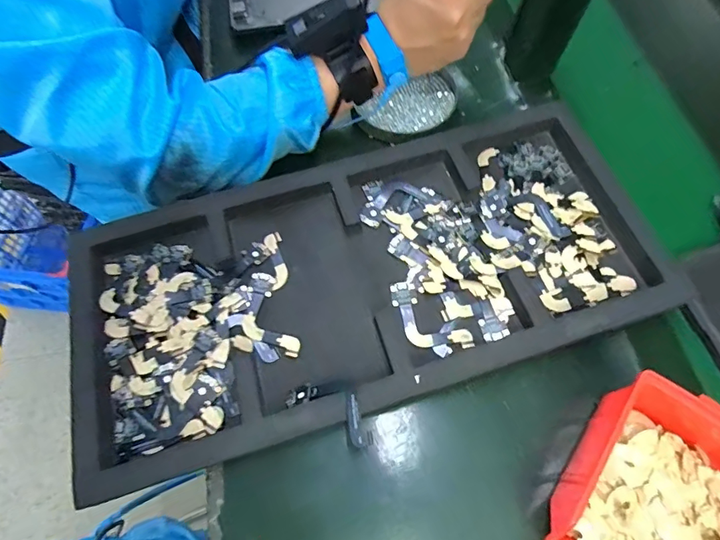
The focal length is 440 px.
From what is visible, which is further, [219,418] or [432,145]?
[432,145]

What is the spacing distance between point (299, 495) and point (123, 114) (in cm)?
33.2

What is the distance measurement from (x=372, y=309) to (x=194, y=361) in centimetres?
14.8

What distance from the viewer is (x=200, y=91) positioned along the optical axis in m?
0.38

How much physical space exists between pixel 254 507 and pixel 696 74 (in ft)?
2.29

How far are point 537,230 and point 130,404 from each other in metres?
0.37

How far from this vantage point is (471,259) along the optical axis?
1.265 feet

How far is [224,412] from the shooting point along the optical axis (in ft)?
1.12

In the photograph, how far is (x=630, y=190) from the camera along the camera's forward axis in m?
0.57

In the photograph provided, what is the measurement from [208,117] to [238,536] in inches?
12.98

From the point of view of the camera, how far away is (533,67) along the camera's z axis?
0.47 m

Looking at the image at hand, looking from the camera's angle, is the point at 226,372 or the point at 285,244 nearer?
the point at 226,372

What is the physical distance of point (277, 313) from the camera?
0.38 m

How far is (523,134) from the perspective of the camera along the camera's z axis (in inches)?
16.95

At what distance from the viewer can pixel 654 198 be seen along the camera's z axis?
1.834ft

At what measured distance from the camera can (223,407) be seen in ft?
1.13

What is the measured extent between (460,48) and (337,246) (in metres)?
0.21

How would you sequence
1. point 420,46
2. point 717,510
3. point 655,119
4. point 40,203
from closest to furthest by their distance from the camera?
point 717,510, point 420,46, point 655,119, point 40,203

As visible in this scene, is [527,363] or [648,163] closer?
[527,363]

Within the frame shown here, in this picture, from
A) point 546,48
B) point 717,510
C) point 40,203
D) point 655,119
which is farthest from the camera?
point 40,203

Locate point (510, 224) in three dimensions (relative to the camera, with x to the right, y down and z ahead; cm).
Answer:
(13.6, -4.2, 39.9)

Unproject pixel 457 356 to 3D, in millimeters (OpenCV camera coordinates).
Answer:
(75, 66, 343)

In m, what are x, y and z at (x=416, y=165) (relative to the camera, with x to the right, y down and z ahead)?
(0.054, -0.102, 0.422)
